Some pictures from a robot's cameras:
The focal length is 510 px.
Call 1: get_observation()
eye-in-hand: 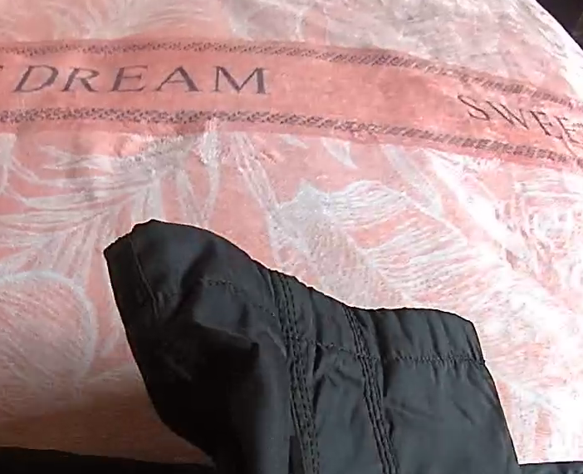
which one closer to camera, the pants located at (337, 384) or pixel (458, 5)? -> pants located at (337, 384)
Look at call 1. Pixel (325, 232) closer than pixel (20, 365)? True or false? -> false
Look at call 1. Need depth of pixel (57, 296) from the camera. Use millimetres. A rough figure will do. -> 243
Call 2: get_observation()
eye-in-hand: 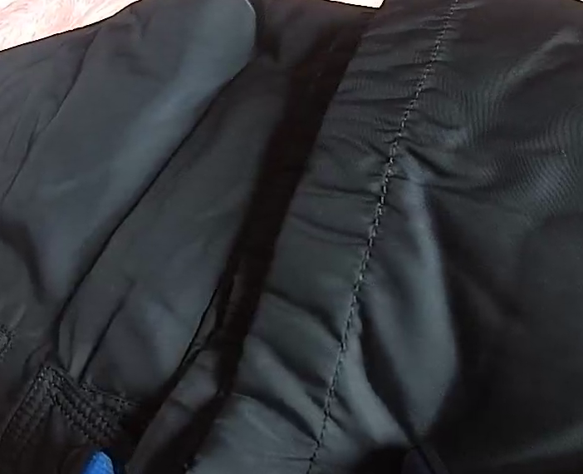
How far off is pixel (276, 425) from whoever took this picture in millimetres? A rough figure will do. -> 105
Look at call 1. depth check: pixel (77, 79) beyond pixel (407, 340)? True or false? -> true
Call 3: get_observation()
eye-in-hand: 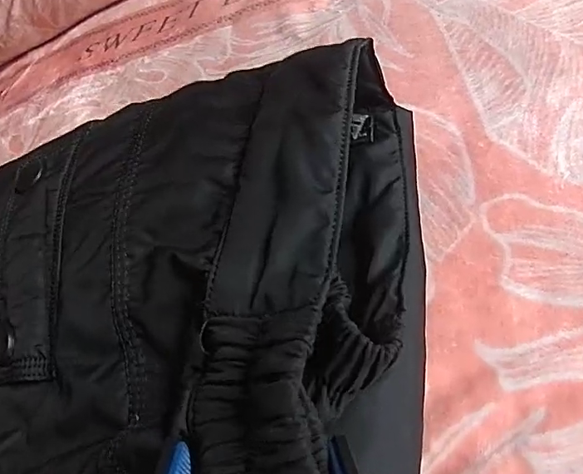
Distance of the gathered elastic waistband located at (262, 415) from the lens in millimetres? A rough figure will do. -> 126
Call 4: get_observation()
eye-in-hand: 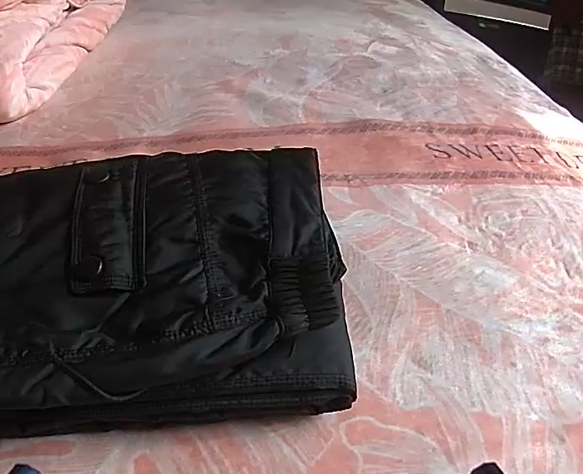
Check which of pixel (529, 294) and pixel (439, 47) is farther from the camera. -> pixel (439, 47)
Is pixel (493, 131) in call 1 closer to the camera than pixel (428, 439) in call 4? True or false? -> false
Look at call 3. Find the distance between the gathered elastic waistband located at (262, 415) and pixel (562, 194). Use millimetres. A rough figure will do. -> 171
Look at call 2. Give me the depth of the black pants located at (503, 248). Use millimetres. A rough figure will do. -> 108
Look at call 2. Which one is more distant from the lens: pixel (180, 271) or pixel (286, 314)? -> pixel (180, 271)
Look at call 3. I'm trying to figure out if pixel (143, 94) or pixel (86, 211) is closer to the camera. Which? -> pixel (86, 211)
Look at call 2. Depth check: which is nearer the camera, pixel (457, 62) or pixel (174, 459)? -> pixel (174, 459)
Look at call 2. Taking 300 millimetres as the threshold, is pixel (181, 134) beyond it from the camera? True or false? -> false
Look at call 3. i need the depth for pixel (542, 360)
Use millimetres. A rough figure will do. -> 173
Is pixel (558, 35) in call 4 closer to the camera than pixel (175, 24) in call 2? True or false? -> false
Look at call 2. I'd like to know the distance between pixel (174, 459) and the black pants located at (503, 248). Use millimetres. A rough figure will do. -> 93
